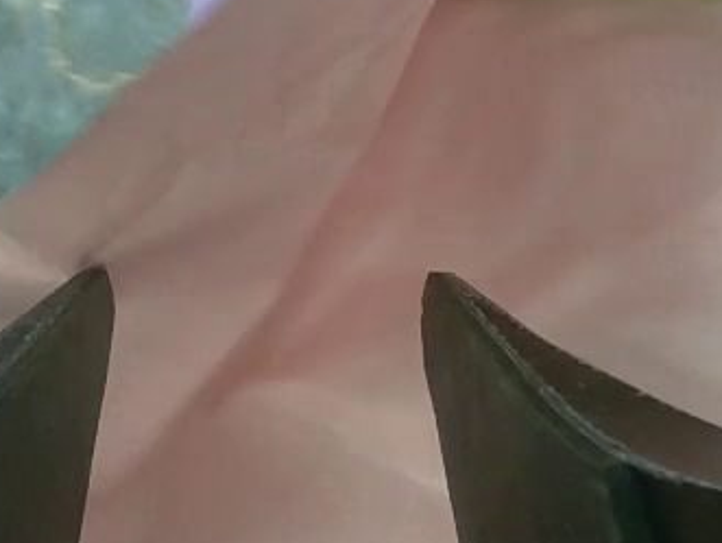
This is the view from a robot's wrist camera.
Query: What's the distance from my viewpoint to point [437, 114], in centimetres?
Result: Approximately 22 centimetres
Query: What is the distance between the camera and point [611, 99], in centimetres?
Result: Approximately 20 centimetres
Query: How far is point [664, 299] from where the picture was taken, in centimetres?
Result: Approximately 19 centimetres
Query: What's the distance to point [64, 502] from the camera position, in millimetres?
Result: Approximately 117 millimetres
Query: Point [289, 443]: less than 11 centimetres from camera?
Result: Nope
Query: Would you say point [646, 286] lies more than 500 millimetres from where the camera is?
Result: Nope
